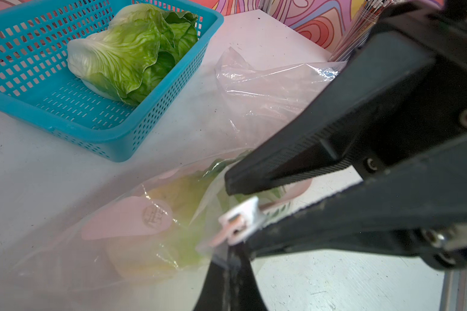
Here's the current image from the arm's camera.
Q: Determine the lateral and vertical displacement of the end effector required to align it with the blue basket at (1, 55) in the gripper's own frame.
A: Left: 12.3 inches, up: 1.9 inches.
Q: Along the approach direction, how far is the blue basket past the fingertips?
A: 9.1 inches.
